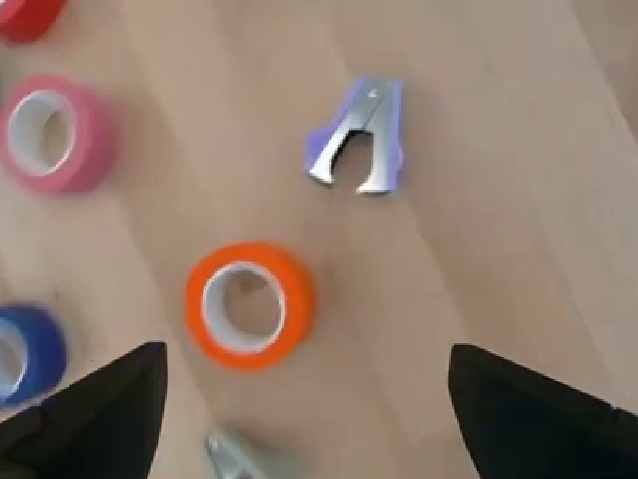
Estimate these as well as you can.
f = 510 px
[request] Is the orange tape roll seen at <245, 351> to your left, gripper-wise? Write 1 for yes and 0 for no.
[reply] 1
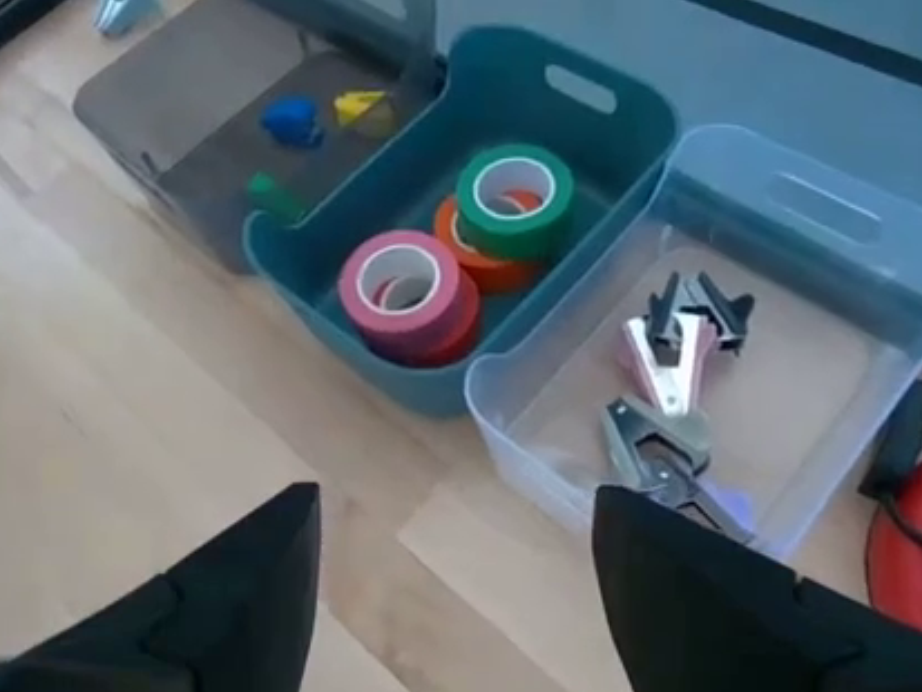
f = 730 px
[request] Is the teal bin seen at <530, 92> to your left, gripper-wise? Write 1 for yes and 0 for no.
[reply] 0
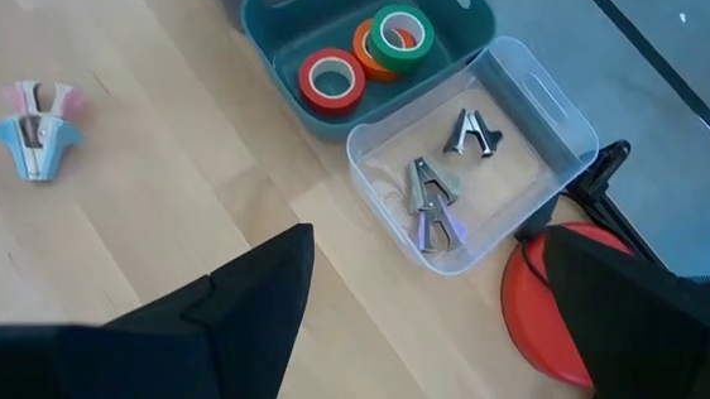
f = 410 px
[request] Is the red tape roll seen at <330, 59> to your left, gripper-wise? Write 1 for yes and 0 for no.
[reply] 1
